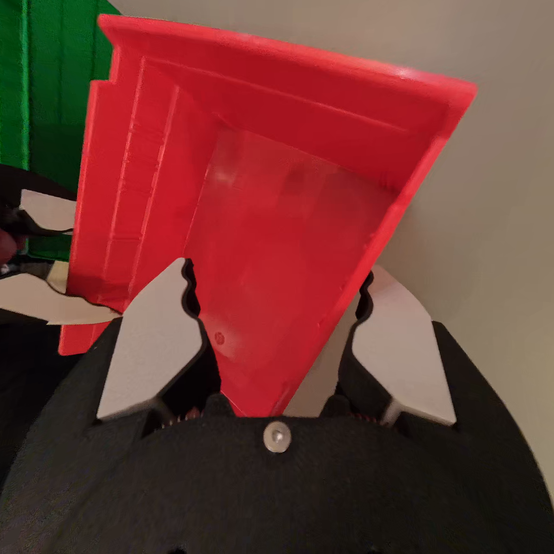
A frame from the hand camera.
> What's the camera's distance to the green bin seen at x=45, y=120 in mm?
approximately 227 mm
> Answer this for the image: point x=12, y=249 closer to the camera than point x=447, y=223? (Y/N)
N
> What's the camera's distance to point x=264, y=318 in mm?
approximately 228 mm
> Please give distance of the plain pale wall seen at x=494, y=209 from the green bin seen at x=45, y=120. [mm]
approximately 386 mm
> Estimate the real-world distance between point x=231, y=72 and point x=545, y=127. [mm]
approximately 173 mm
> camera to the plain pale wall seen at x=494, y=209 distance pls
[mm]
approximately 141 mm
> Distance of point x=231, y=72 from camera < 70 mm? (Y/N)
N
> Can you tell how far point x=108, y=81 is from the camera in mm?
approximately 156 mm
